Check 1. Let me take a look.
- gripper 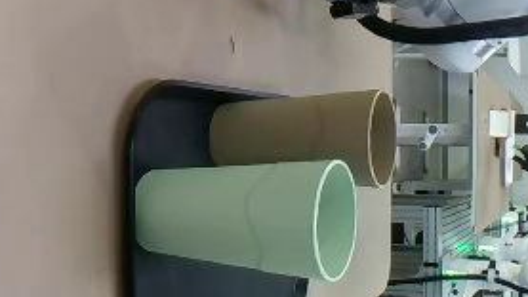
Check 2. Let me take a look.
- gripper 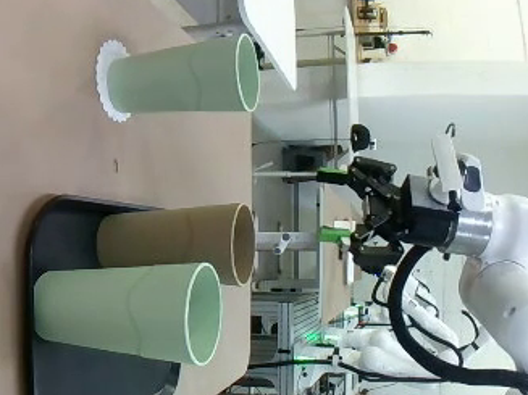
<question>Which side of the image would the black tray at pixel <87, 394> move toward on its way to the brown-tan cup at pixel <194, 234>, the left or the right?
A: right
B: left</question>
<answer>A</answer>
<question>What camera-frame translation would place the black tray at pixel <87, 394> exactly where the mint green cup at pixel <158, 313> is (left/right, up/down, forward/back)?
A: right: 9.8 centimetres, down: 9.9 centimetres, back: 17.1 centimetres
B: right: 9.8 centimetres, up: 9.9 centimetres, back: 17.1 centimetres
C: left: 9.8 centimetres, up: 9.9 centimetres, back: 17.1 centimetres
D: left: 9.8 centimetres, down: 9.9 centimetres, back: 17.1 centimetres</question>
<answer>B</answer>
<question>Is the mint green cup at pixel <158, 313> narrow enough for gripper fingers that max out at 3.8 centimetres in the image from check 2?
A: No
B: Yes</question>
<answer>A</answer>
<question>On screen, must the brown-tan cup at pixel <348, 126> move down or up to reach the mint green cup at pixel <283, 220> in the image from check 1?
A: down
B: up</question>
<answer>A</answer>
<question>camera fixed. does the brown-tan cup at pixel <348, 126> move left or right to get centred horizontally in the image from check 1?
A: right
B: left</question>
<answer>B</answer>
